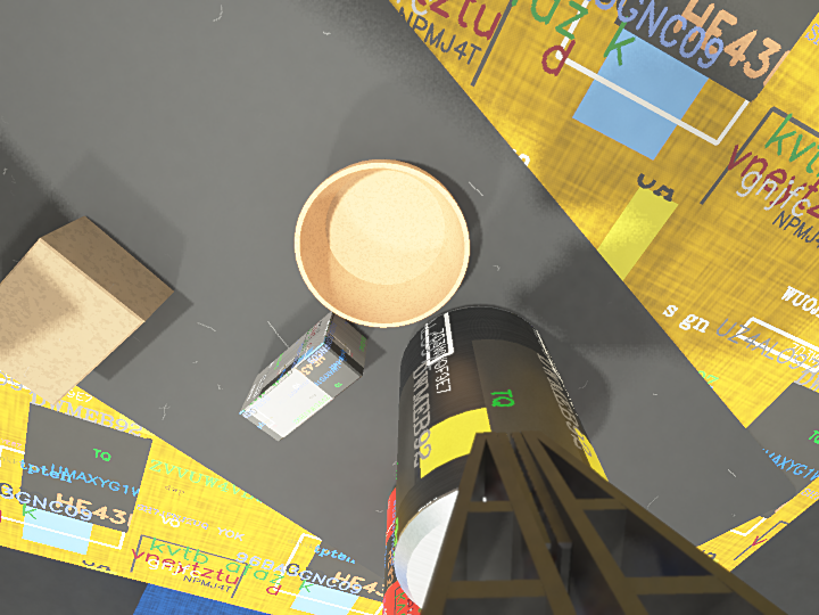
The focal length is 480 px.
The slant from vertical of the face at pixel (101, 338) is 90 deg.
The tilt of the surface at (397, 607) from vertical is 0 deg.
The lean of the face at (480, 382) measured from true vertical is 0 deg.
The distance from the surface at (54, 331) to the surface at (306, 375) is 106 mm.
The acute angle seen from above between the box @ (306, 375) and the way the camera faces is 47 deg.
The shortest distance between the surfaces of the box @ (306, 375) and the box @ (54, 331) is 56 mm.
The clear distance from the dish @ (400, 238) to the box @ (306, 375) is 14 mm.
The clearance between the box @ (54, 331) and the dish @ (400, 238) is 70 mm.
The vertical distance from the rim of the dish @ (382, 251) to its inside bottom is 25 mm.
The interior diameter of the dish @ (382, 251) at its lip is 64 mm.
